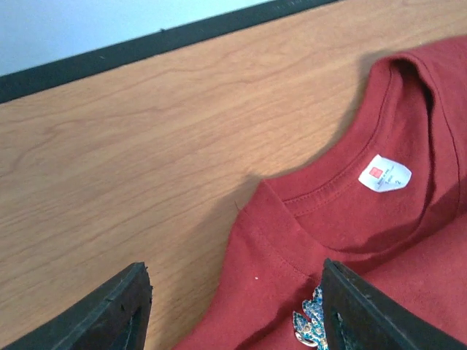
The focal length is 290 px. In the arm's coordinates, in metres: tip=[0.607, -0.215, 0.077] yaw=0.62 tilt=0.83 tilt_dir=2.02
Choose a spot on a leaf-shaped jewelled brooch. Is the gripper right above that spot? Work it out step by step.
Leaf-shaped jewelled brooch: pixel (310, 329)
Where the gripper would land: (214, 284)
Gap right in the image ≈ 0.049 m
Gap up in the image ≈ -0.021 m
Image right, in the arm's axes = (cos(yaw), sin(yaw)) = (cos(0.62), sin(0.62)) = (0.814, 0.581)
Image up, in the arm's axes = (-sin(yaw), cos(yaw)) = (-0.581, 0.814)
Move = gap right · image right + gap up · image up = 0.049 · (0.814, 0.581) + (-0.021) · (-0.581, 0.814) = (0.052, 0.011) m
New position = tip + move = (0.607, -0.215) + (0.052, 0.011) = (0.659, -0.204) m
Distance to move = √(0.052² + 0.011²) = 0.053 m
Lined up (within 0.02 m)? 0.053 ≥ 0.02, so no
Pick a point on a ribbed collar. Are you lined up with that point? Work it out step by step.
Ribbed collar: pixel (326, 191)
Where the gripper would land: (214, 284)
Gap right in the image ≈ 0.068 m
Gap up in the image ≈ 0.054 m
Image right, in the arm's axes = (cos(yaw), sin(yaw)) = (cos(0.62), sin(0.62)) = (0.814, 0.581)
Image up, in the arm's axes = (-sin(yaw), cos(yaw)) = (-0.581, 0.814)
Move = gap right · image right + gap up · image up = 0.068 · (0.814, 0.581) + 0.054 · (-0.581, 0.814) = (0.024, 0.083) m
New position = tip + move = (0.607, -0.215) + (0.024, 0.083) = (0.631, -0.132) m
Distance to move = √(0.024² + 0.083²) = 0.086 m
Lined up (within 0.02 m)? 0.086 ≥ 0.02, so no
